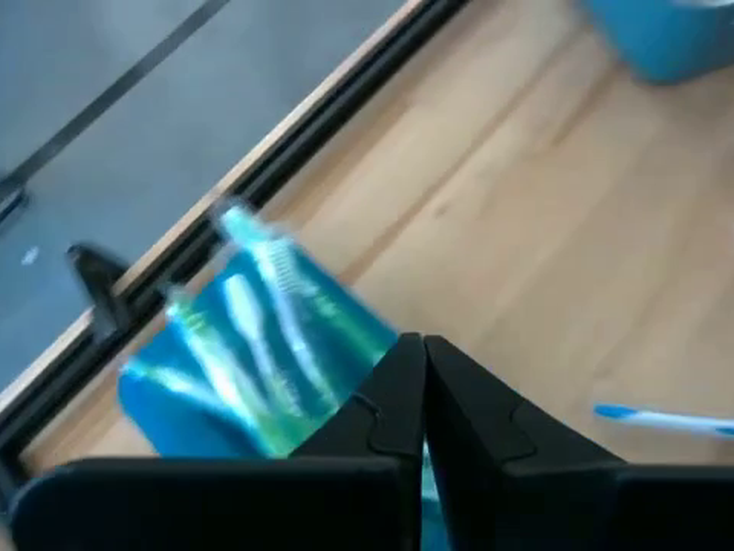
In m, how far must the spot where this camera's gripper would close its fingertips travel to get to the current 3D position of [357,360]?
0.15

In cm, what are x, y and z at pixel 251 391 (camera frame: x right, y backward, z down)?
(-5.8, -24.8, 5.8)

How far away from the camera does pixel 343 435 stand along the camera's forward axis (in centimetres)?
6.3

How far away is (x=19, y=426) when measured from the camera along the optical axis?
32.1 cm

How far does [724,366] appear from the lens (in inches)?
10.98

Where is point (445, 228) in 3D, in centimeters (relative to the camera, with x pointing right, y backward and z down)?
(5.4, -34.0, -3.2)

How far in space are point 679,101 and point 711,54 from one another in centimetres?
3.5

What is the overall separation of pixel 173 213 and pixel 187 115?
0.35 metres

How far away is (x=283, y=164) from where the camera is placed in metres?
0.36

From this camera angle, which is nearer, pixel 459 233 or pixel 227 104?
pixel 459 233

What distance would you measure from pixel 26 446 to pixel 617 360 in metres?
0.38

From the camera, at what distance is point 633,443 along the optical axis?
27.2 cm

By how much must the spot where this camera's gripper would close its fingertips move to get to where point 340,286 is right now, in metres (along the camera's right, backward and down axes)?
(-0.026, -0.156, -0.014)

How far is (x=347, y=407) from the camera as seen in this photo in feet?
0.23

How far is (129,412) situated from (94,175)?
4.934 feet

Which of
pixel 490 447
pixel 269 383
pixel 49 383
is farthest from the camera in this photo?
pixel 49 383

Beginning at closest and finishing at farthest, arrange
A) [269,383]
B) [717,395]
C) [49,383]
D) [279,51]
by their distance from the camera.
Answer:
[269,383] < [717,395] < [49,383] < [279,51]

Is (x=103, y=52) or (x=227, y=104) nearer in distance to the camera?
(x=227, y=104)

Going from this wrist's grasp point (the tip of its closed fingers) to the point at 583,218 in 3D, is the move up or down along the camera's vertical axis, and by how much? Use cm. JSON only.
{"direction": "up", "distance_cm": 5.8}

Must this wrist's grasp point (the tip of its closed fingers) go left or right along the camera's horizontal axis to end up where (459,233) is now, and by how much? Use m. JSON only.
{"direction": "right", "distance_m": 0.051}

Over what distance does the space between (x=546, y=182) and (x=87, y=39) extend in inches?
77.79

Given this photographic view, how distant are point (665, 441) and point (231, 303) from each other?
0.25 metres

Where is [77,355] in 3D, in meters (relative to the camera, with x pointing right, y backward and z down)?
(-0.193, -0.331, 0.054)

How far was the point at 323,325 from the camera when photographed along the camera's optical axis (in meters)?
0.26

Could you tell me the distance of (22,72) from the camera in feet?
5.77

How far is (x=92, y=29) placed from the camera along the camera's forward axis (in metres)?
1.79

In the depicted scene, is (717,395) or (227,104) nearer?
(717,395)
